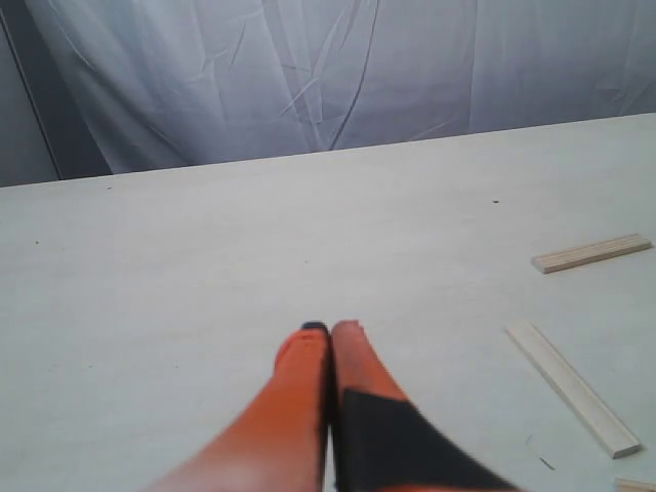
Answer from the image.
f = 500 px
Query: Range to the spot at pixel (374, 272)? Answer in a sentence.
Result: From the lens, the spot at pixel (374, 272) is about 44.7 centimetres away.
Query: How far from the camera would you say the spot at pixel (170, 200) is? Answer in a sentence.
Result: In camera coordinates, the spot at pixel (170, 200) has a depth of 58.9 centimetres.
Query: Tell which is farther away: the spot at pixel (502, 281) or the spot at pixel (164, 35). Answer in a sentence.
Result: Depth comparison of the spot at pixel (502, 281) and the spot at pixel (164, 35): the farther is the spot at pixel (164, 35).
